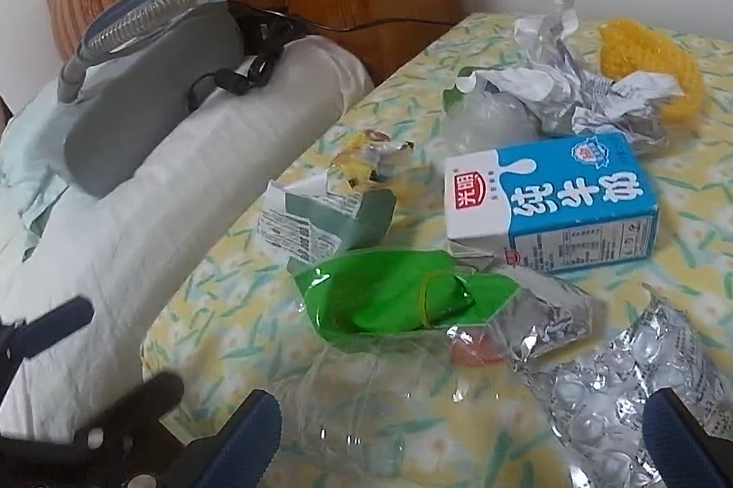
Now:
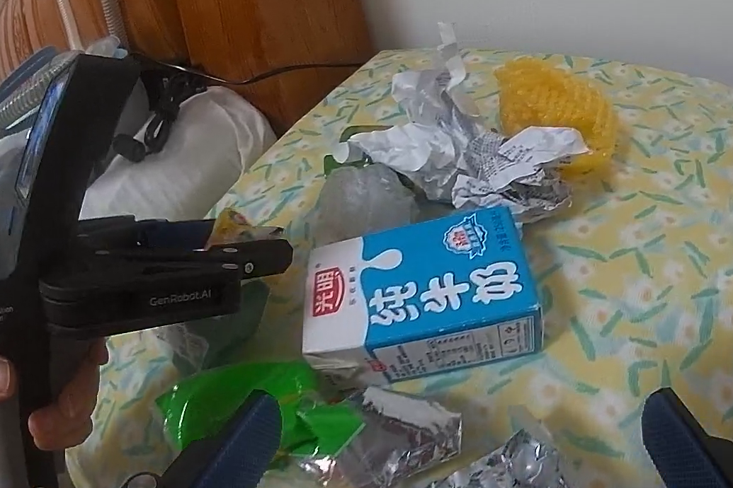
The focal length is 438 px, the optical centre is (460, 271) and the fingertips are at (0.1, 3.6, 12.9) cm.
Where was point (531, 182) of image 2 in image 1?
[641, 115]
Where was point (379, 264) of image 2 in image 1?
[515, 170]
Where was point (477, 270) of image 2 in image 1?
[604, 177]
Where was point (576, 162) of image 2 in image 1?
[673, 106]
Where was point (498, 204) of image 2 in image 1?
[613, 131]
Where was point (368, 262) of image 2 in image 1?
[505, 167]
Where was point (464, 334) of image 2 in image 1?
[595, 228]
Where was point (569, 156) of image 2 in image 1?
[670, 97]
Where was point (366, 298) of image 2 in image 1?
[507, 194]
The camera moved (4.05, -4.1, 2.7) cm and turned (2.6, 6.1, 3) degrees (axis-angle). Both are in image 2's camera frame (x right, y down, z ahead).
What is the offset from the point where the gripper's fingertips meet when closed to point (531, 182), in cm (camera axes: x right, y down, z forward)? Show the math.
In image 1: (641, 115)
Lens distortion: too large to triangulate
Depth by eye ≈ 21.6 cm
Right of the camera = (x − centre x) × depth ÷ focal length = (531 − 460) × 21.6 ÷ 438 = 3.5 cm
Down from the camera = (y − centre y) × depth ÷ focal length = (182 − 271) × 21.6 ÷ 438 = -4.4 cm
Offset = (right, down, depth) − fingertips = (3.5, -4.4, 21.6) − (0.1, 3.6, 12.9) = (3.4, -8.0, 8.7) cm
Would closing now pinch that exact spot? no
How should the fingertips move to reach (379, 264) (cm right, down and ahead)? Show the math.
In image 1: (515, 170)
Lens distortion: small
With the camera's turn undone = (515, 170) rotated by (-2.6, -6.1, -3) degrees = (463, 190)
Disparity in x = 463 − 379 = 84 px
Pixels from centre = 463 − 460 = 3 px
Depth = (focal length × move right − pixels from centre × move ahead) ÷ disparity = (438 × 4.05 − 3 × 2.7) ÷ 84 = (1773.9 − 8.1) ÷ 84 = 1765.8 ÷ 84 = 21.0 cm
Right of the camera = (x − centre x) × depth ÷ focal length = (379 − 460) × 21.0 ÷ 438 = -3.9 cm
Down from the camera = (y − centre y) × depth ÷ focal length = (264 − 271) × 21.0 ÷ 438 = -0.3 cm
Offset = (right, down, depth) − fingertips = (-3.9, -0.3, 21.0) − (0.1, 3.6, 12.9) = (-4.0, -3.9, 8.1) cm
Would closing now pinch that exact spot? no
